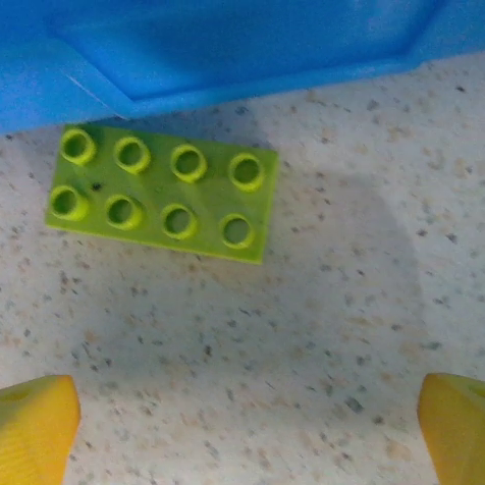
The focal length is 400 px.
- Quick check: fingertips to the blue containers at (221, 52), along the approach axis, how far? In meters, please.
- 0.022 meters
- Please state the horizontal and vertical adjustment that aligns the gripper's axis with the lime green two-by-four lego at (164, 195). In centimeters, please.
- left: 2.3 centimeters / up: 3.6 centimeters
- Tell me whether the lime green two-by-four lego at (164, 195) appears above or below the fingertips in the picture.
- above
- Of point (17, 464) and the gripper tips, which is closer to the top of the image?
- the gripper tips
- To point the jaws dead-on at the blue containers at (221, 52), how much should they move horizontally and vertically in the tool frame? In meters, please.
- left: 0.006 meters / up: 0.072 meters
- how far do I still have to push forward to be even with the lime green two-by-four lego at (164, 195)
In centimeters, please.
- 3.8 centimeters
